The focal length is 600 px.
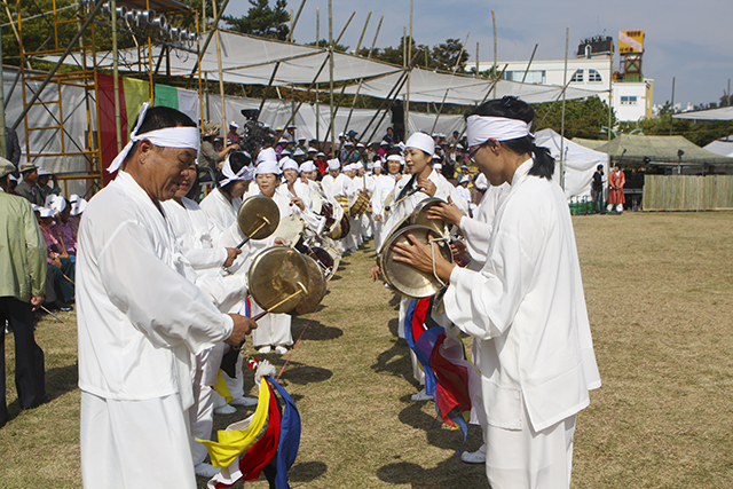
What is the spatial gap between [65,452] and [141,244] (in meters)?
2.92

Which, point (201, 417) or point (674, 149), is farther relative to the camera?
point (674, 149)

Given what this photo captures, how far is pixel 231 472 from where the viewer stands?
9.82 feet

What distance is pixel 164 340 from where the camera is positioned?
2361 mm

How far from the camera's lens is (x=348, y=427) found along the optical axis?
478 centimetres

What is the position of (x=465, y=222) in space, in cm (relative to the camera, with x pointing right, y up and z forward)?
(68, 15, 416)

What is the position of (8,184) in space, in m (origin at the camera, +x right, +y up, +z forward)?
(-4.60, 0.77, 7.77)

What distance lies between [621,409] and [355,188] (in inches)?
447

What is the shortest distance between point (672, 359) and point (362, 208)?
27.7ft

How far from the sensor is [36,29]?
18.3 meters

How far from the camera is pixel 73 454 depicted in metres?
4.39

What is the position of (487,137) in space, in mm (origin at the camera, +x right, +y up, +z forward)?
(551, 486, 2760)

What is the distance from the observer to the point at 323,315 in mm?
8641

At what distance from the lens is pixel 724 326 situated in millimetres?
7574

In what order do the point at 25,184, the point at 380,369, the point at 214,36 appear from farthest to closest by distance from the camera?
the point at 214,36 > the point at 25,184 > the point at 380,369

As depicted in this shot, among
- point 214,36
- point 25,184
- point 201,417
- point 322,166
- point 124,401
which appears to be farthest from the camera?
point 322,166

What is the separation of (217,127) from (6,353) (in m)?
5.49

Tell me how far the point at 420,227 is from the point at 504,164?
0.54 meters

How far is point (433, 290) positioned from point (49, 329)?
669cm

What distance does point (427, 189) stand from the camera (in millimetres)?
5332

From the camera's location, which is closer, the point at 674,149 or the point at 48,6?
the point at 48,6

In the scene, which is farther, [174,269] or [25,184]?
[25,184]

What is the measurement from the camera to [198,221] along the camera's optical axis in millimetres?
5281
